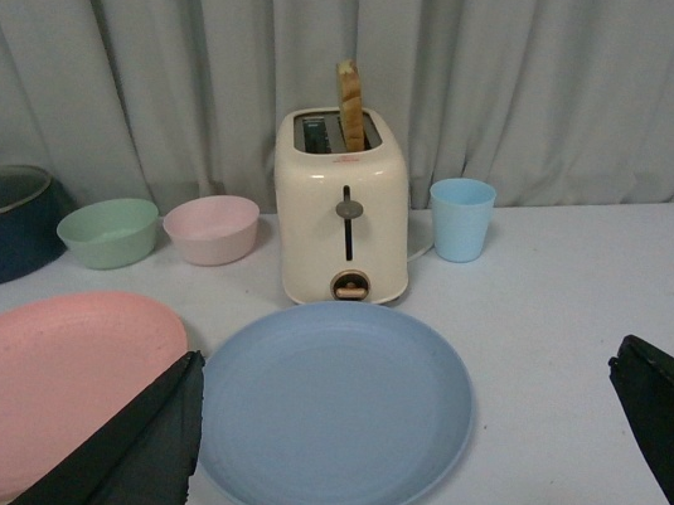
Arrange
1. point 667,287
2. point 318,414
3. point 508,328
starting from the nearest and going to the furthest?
point 318,414
point 508,328
point 667,287

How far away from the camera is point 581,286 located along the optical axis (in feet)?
1.854

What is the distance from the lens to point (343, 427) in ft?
1.313

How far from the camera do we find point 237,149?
65.7 cm

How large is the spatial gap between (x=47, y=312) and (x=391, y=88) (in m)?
0.453

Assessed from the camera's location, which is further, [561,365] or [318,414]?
[561,365]

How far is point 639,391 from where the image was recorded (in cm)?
9.0

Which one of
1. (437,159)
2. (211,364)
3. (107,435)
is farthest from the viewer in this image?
(437,159)

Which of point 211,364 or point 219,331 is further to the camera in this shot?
point 219,331

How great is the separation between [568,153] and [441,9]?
0.259 m

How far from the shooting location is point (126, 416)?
0.274 feet

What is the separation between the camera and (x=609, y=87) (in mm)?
617

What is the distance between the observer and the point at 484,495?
0.352m

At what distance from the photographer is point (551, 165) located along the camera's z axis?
27.11 inches

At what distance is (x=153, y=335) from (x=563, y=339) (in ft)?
1.316

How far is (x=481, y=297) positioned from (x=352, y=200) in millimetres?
201

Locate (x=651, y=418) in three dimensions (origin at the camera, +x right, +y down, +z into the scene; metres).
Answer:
(0.055, 0.029, 0.086)

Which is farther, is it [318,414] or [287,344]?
[287,344]

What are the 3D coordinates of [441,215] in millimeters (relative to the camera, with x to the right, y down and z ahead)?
(123, -43, 590)

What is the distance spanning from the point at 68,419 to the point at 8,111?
0.426 metres

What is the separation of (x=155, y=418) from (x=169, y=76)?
0.592 metres

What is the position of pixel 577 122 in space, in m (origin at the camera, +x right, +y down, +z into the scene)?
(0.314, -0.169, 0.641)

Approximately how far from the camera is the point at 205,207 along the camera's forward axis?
679mm
